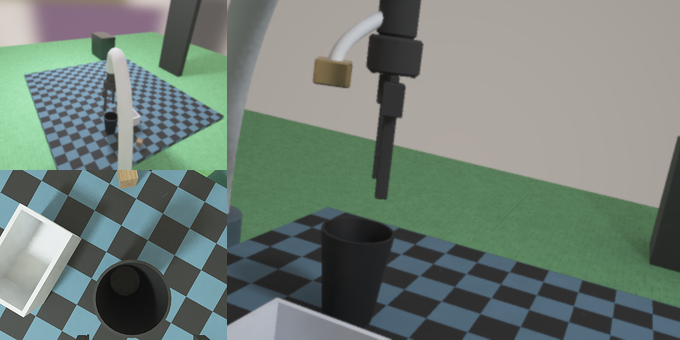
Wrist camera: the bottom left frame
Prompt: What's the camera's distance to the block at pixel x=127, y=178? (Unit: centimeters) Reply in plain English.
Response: Roughly 22.6 centimetres from the viewpoint.

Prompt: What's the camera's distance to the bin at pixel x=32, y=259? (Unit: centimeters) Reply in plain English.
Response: Roughly 25.2 centimetres from the viewpoint.

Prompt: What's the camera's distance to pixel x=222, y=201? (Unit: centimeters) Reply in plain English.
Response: Roughly 25.2 centimetres from the viewpoint.

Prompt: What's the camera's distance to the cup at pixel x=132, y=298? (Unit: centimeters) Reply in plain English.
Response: Roughly 23.4 centimetres from the viewpoint.

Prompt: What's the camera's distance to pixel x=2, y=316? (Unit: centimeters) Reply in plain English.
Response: Roughly 25.6 centimetres from the viewpoint.

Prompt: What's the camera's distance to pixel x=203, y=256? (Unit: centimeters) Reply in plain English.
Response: Roughly 25.3 centimetres from the viewpoint.

